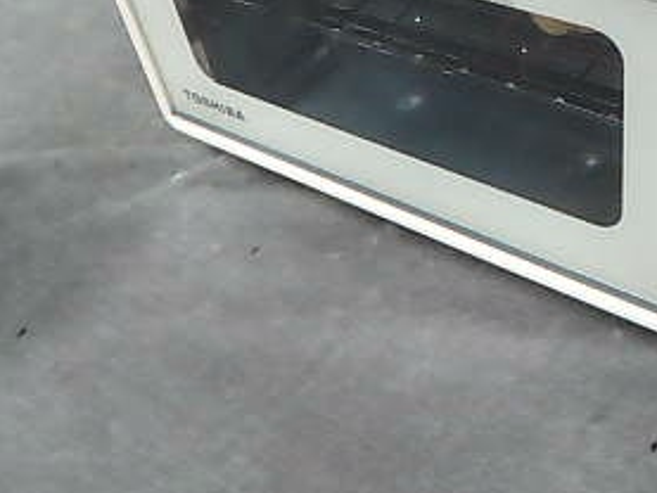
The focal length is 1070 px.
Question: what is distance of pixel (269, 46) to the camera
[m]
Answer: 0.471 m

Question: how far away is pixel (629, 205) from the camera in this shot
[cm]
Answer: 38.5 cm

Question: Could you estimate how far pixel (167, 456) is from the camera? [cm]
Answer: 45.1 cm

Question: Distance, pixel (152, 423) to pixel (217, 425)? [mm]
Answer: 30 mm

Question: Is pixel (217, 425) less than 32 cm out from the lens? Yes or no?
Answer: no

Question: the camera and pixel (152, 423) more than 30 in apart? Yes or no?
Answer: no

